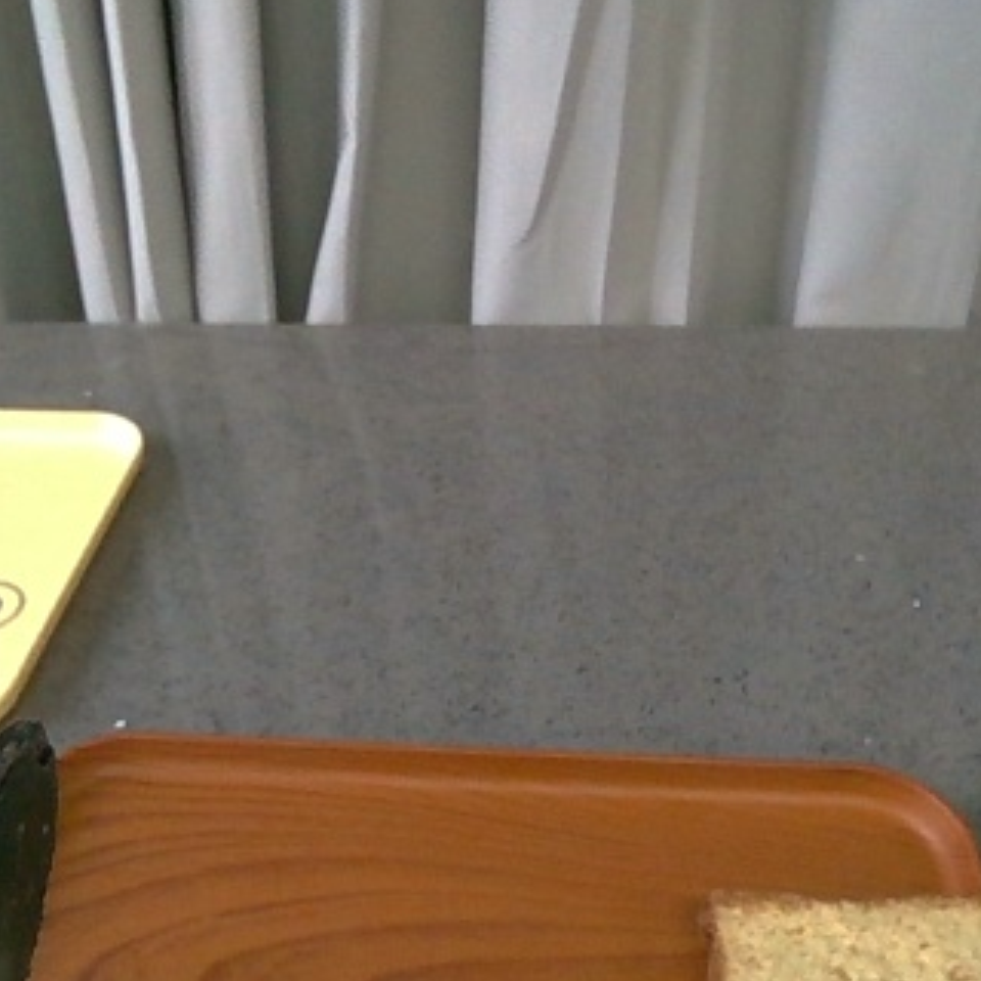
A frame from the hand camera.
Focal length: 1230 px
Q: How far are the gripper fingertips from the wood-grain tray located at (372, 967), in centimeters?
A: 27.8 cm
